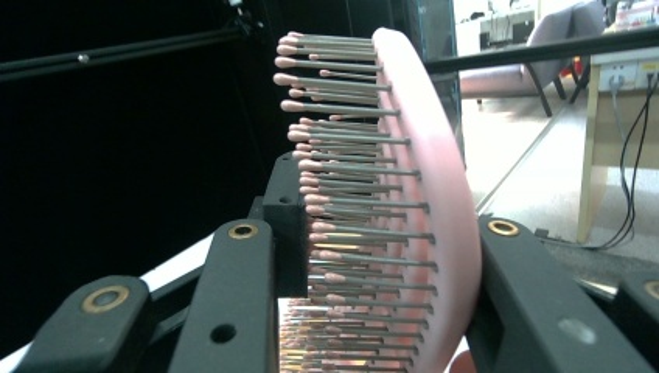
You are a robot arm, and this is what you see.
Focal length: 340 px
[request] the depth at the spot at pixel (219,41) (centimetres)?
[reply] 115.4cm.
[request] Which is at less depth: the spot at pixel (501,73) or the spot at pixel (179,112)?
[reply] The spot at pixel (179,112).
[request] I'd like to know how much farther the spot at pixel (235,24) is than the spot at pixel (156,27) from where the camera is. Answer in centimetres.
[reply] 16.0cm.
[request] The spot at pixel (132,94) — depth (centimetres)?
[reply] 102.5cm.
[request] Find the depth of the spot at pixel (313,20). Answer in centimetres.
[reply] 116.0cm.
